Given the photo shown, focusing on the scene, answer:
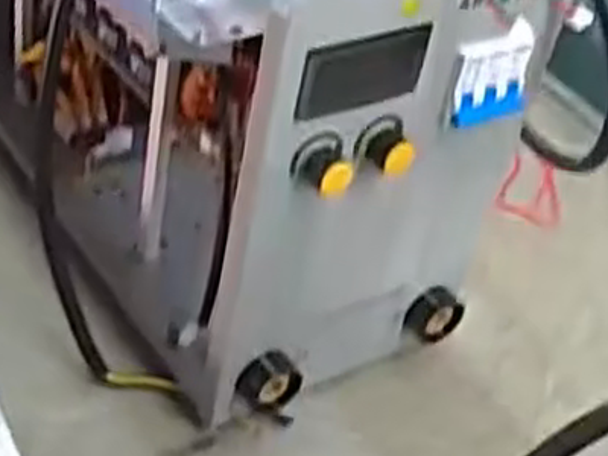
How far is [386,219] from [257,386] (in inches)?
5.03

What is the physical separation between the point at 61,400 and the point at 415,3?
340 millimetres

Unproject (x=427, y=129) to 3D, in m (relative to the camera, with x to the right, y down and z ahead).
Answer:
(0.067, -0.054, 0.595)

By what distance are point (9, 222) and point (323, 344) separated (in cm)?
26.5

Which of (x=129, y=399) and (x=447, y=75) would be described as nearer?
(x=447, y=75)

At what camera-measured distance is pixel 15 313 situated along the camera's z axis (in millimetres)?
721

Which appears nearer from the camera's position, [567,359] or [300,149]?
[300,149]

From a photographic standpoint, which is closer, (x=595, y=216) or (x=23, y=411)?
(x=23, y=411)

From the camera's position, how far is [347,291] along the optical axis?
26.33 inches

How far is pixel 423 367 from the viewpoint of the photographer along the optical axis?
76.7 cm

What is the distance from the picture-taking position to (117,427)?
675 mm

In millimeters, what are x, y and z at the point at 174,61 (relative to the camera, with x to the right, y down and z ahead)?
(-82, -105, 666)

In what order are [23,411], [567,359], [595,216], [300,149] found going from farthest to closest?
[595,216]
[567,359]
[23,411]
[300,149]

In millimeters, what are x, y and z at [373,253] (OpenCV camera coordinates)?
(42, 15, 660)

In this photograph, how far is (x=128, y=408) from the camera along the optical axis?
0.691m

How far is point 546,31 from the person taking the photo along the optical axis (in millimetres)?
607

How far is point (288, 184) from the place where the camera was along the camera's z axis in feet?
1.834

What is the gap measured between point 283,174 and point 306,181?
17mm

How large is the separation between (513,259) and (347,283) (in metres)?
0.240

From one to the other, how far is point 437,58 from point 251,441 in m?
0.270

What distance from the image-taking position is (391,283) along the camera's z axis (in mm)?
692

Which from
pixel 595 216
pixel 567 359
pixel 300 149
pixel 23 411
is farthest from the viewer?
pixel 595 216

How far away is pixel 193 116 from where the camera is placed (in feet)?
2.205
